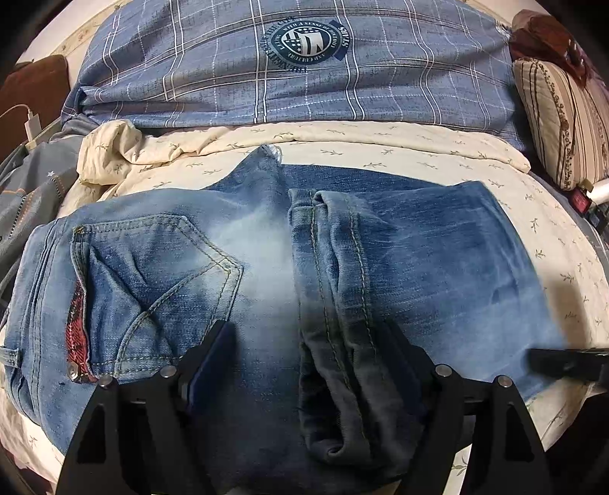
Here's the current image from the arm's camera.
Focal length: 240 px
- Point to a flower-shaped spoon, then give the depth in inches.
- not found
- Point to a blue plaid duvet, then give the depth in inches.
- (381, 87), 13.4 inches
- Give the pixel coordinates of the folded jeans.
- (438, 267)
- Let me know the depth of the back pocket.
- 4.7 inches
